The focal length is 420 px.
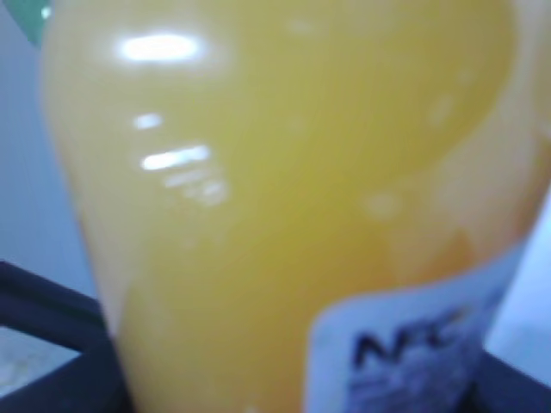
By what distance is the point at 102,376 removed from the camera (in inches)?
2.77

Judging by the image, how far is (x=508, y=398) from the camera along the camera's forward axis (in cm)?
6.4

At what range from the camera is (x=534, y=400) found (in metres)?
0.064

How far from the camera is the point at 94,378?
0.070m

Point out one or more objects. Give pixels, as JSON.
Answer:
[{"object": "orange juice", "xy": [284, 197]}, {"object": "white label", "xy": [405, 353]}]
